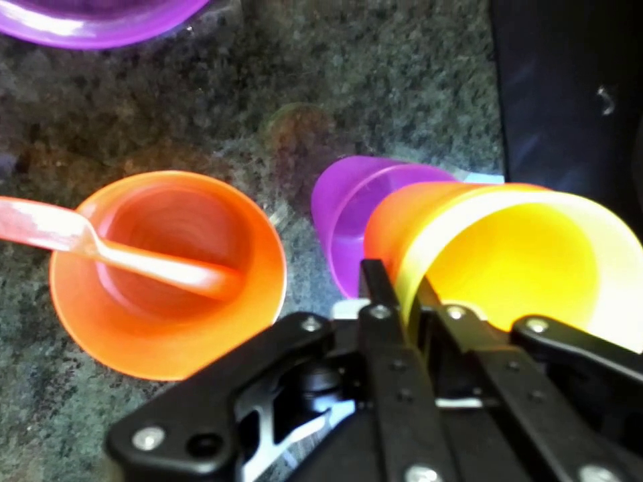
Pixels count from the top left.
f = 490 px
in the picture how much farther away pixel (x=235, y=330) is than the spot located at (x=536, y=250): ~100 mm
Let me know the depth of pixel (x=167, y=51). ~260 mm
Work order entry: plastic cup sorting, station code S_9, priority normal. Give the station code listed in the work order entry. The station code listed is S_9.
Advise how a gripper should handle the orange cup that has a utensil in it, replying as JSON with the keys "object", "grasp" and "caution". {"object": "orange cup with a utensil in it", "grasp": "hold it gently by the rim or sides", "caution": "keep it level and avoid knocking the utensil out"}
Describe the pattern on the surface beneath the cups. The surface has a speckled, stone-like pattern in dark and lighter greyish tones.
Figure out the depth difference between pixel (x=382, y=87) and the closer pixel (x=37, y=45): ~49 mm
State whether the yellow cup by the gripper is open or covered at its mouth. The yellow cup is open at its mouth.
